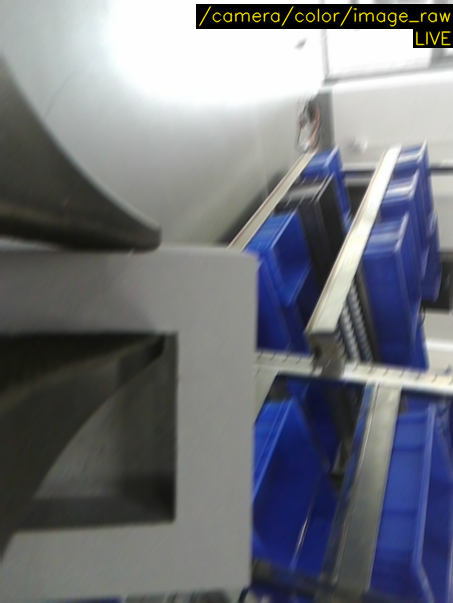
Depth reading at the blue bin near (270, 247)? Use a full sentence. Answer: From the viewpoint of this photo, the blue bin near (270, 247) is 2.07 metres away.
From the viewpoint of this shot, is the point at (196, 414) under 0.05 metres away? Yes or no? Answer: No
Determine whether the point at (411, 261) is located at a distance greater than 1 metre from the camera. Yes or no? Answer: Yes
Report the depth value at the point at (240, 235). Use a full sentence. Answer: Looking through the camera, the point at (240, 235) is about 2.25 metres away.
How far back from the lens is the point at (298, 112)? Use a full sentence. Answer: The estimated depth of the point at (298, 112) from the camera is 3.41 metres.
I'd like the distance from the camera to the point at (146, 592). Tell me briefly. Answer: The point at (146, 592) is at a depth of 0.11 metres.
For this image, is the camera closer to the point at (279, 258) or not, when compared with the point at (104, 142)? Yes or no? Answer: No
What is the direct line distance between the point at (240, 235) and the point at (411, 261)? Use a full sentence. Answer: The straight-line distance between the point at (240, 235) and the point at (411, 261) is 0.81 metres.
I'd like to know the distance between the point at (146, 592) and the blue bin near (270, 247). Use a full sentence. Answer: The vector from the point at (146, 592) to the blue bin near (270, 247) has a length of 1.98 metres.
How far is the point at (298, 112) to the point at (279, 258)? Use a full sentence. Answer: The distance from the point at (298, 112) to the point at (279, 258) is 1.46 metres.
